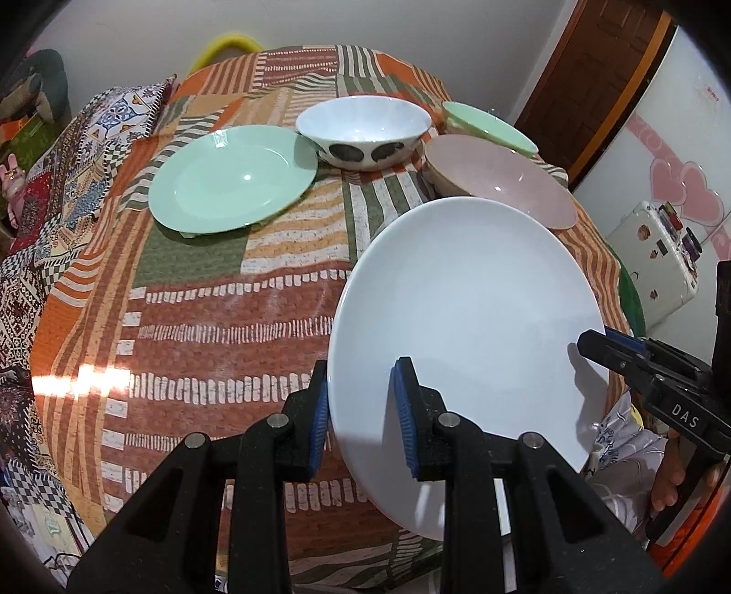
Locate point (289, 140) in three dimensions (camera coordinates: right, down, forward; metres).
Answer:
(-0.091, -0.183, 0.288)

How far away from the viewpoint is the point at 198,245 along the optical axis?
0.208 meters

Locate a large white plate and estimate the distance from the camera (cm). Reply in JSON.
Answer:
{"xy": [466, 297], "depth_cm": 15.4}

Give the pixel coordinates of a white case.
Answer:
(654,261)

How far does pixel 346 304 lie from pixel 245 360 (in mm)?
95

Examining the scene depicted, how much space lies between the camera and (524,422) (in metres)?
0.136

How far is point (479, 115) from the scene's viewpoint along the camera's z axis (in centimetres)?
34.7

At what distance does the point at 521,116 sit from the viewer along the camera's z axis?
67.83 inches

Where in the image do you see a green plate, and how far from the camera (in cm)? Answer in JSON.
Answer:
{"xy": [233, 178], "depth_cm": 25.5}

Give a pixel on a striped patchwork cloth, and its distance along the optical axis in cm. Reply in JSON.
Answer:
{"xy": [206, 320], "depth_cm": 17.6}

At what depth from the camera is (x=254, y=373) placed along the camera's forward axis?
0.164 m

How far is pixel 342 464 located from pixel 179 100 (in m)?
0.692

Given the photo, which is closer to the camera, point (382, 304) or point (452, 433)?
point (452, 433)

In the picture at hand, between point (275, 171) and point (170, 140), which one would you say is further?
point (170, 140)

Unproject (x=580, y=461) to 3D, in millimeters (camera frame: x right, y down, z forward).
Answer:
(137, 106, 116)

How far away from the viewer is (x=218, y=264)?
0.200 m

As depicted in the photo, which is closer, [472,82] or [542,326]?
[542,326]

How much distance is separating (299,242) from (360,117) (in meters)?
0.208

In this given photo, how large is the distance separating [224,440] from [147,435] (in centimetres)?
12.1

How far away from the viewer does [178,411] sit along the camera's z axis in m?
0.140

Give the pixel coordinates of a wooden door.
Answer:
(590, 82)

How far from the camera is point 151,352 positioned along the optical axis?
15.6cm
